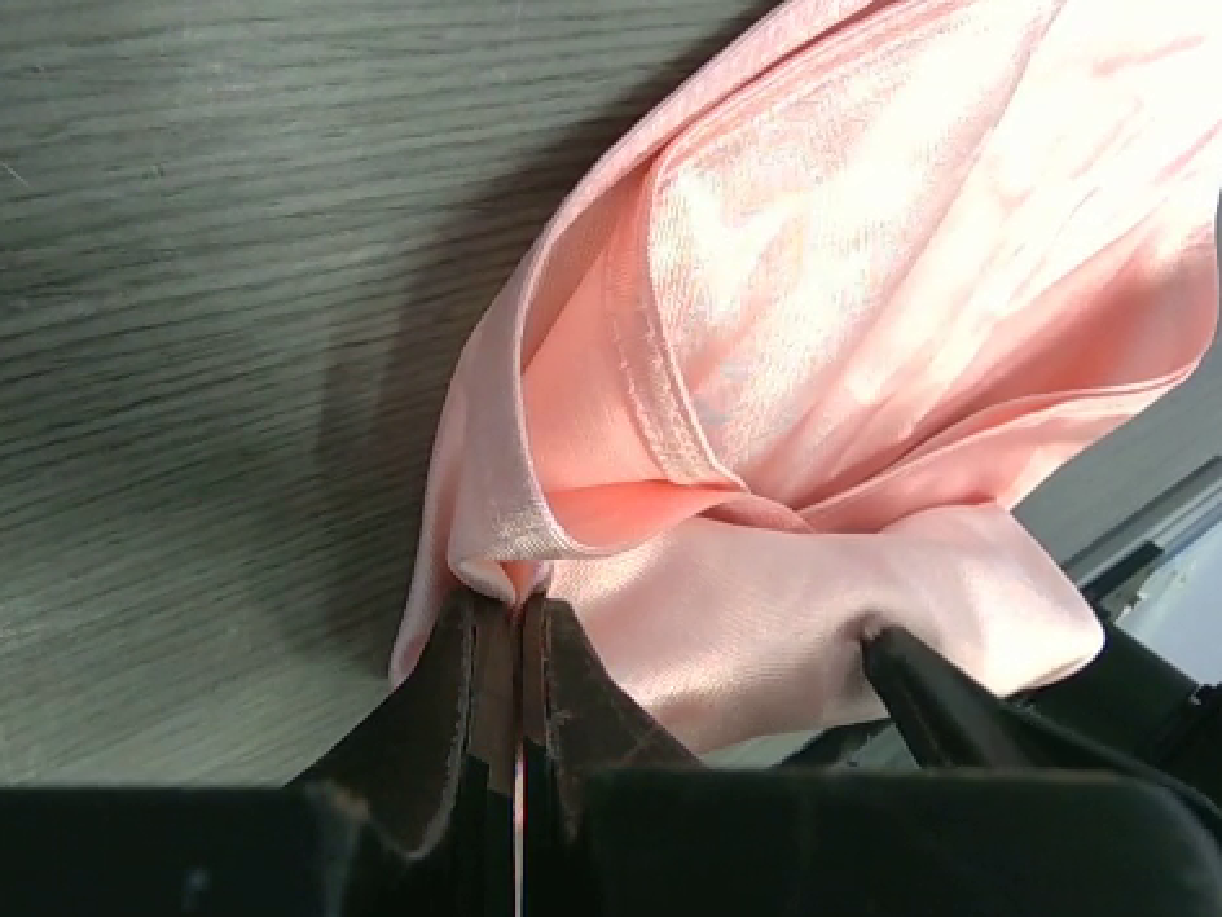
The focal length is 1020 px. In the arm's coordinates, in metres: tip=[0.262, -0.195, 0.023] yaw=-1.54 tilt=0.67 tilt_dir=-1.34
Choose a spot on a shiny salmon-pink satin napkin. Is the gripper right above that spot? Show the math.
Shiny salmon-pink satin napkin: pixel (899, 255)
Going straight down, the gripper lands at: (462, 556)
Error right in the picture ~ 0.087 m
Error up in the picture ~ 0.025 m
Picture right, in the arm's axes = (cos(yaw), sin(yaw)) = (cos(-1.54), sin(-1.54)) = (0.031, -1.000)
Picture up, in the arm's axes = (-sin(yaw), cos(yaw)) = (1.000, 0.031)
Move = error right * picture right + error up * picture up = 0.087 * (0.031, -1.000) + 0.025 * (1.000, 0.031) = (0.028, -0.086) m
Goal = tip + move = (0.262, -0.195) + (0.028, -0.086) = (0.290, -0.281) m
Length of the move = sqrt(0.028**2 + (-0.086)**2) = 0.090 m
Lined up (within 0.02 m)? 0.090 >= 0.02, so no
